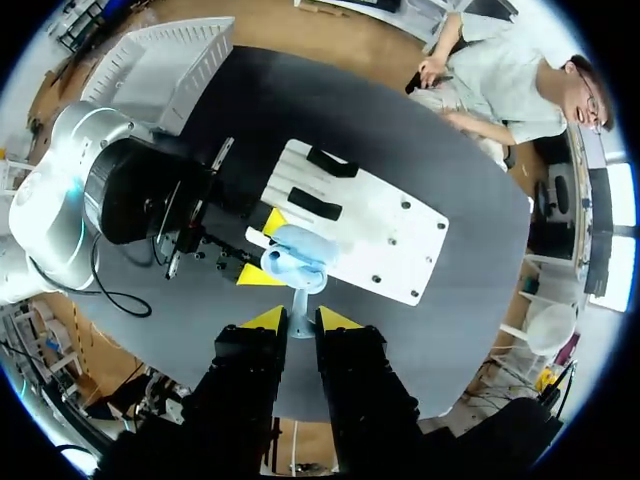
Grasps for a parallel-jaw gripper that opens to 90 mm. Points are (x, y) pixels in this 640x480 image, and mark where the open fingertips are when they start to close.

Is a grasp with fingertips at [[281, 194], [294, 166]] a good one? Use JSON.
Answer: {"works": false, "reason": "slips"}

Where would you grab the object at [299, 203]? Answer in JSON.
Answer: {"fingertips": [[306, 219], [319, 191]]}

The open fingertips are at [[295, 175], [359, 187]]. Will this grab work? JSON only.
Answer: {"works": false, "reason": "slips"}

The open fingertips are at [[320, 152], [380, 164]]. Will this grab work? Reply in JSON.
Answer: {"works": false, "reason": "finger_hits_object"}

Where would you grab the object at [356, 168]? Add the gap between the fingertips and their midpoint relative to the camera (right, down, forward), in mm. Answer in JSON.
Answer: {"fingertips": [[324, 179], [335, 153]], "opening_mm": 43, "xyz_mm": [29, -92, 282]}

